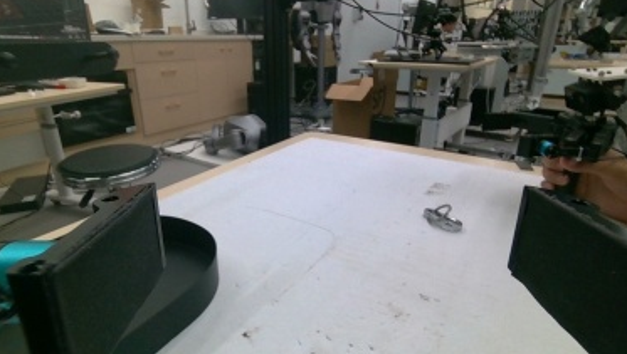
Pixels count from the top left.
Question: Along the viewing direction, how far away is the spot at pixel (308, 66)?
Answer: 386.0 centimeters

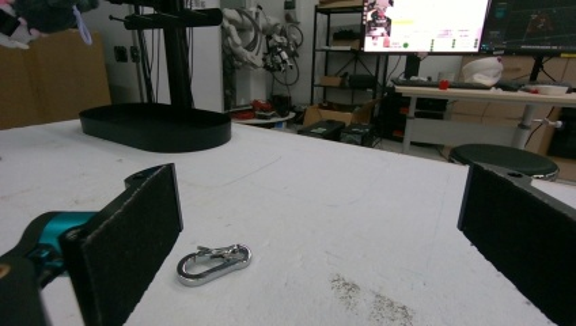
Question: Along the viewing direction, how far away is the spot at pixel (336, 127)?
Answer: 184.8 centimeters

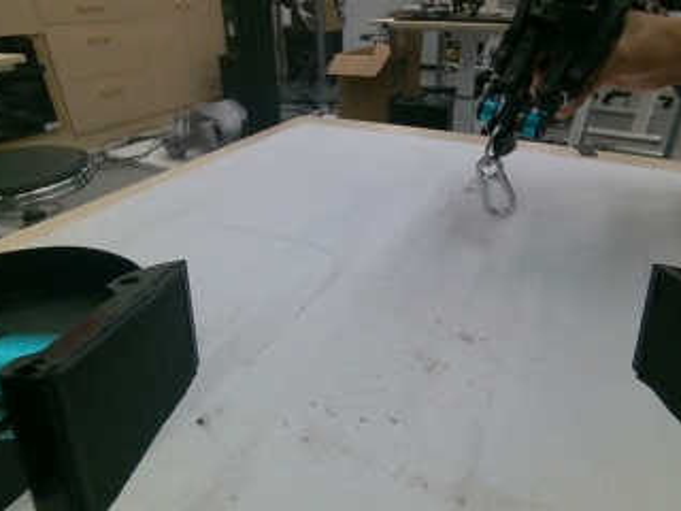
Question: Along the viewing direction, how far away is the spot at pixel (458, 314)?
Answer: 28.1 centimeters

